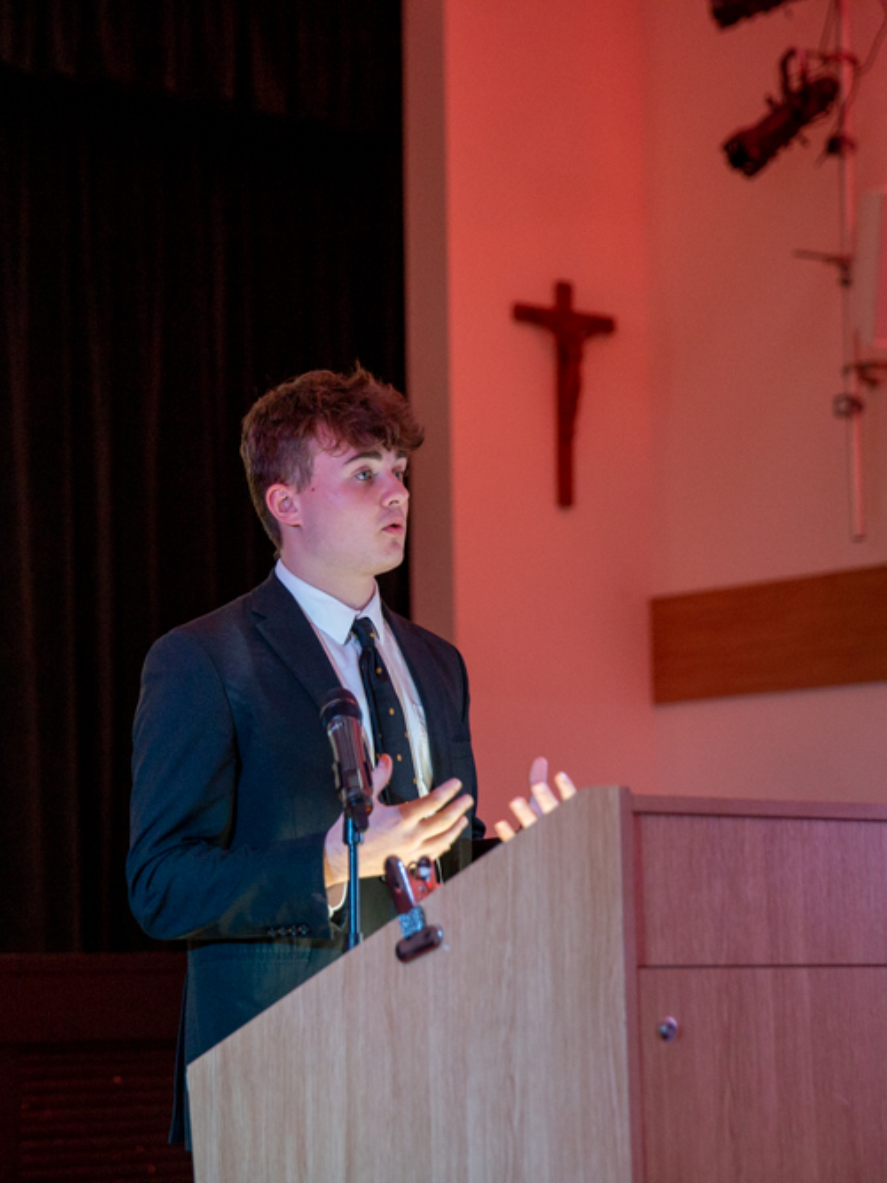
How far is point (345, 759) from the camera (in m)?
1.72
